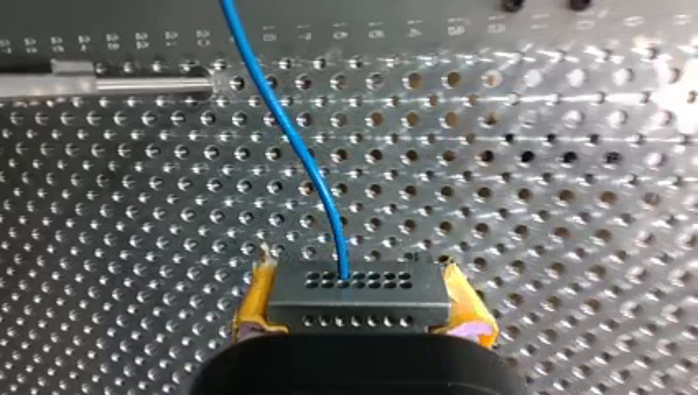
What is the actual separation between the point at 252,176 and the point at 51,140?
14.1 centimetres

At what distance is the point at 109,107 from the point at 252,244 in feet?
0.401

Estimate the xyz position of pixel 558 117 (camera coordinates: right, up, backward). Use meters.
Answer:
(0.104, 0.047, -0.248)

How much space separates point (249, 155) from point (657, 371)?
10.15 inches

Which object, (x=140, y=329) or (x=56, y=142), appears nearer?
(x=56, y=142)

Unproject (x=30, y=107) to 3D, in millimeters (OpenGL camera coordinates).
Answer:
(-208, 67, -322)

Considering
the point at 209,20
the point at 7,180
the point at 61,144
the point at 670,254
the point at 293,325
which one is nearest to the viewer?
the point at 293,325

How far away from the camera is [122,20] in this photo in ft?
0.955

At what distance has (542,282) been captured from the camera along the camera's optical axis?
27.2 cm

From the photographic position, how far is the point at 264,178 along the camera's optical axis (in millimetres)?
295

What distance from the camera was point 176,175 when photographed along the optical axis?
0.309 m

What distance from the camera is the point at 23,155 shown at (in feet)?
1.094

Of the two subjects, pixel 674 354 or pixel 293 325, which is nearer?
pixel 293 325

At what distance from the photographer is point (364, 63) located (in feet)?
0.867

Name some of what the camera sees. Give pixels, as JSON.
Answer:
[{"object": "black connector", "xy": [359, 295]}]

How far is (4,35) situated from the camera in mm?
313

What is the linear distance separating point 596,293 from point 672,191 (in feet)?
0.210

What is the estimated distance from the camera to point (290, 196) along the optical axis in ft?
0.966
